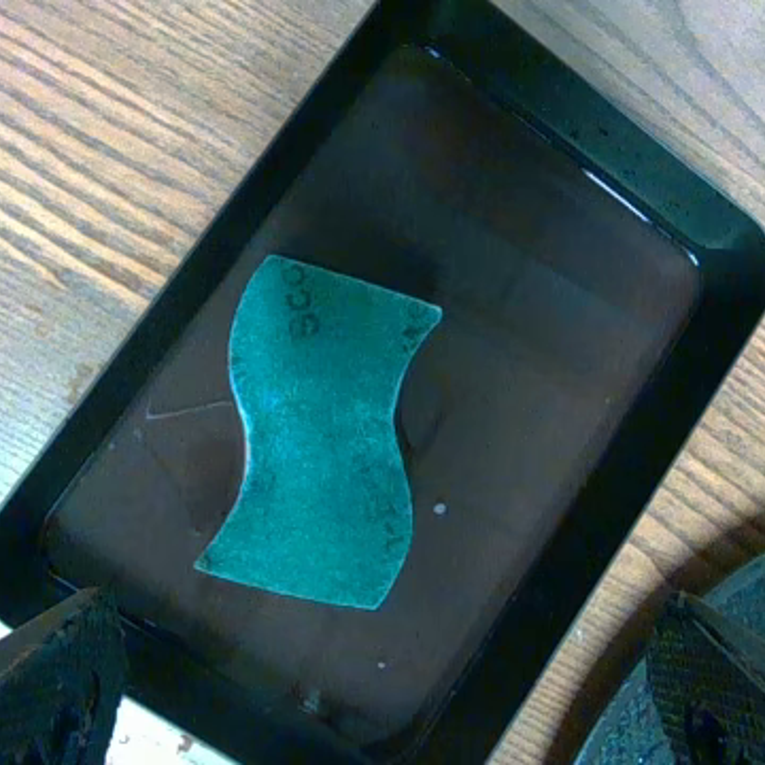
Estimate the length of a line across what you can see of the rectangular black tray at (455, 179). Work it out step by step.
Real size ≈ 27.5 cm
Edges: (175, 723), (624, 116)
Size in the image = √((624 − 175)² + (723 − 116)²) = 755 px
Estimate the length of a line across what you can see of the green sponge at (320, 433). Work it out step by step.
Real size ≈ 11.4 cm
Edges: (296, 596), (344, 277)
Size in the image = √((344 − 296)² + (596 − 277)²) = 323 px
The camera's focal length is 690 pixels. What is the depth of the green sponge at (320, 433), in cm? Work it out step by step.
Distance from the camera = focal length × real size / size in the image = 690 × 11.4 / 323 = 24.4 cm
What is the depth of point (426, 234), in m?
0.284
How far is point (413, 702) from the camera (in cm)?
28.0
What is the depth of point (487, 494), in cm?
28.7
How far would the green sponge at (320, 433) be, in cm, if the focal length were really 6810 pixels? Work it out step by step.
Distance from the camera = focal length × real size / size in the image = 6810 × 11.4 / 323 = 240.4 cm
